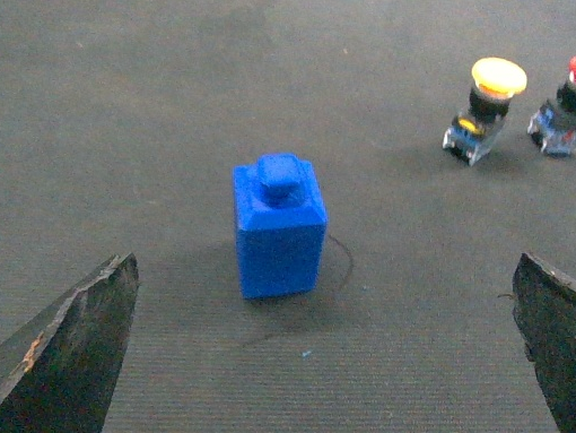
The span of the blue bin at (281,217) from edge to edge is 5 centimetres.
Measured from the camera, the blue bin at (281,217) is 23 centimetres away.
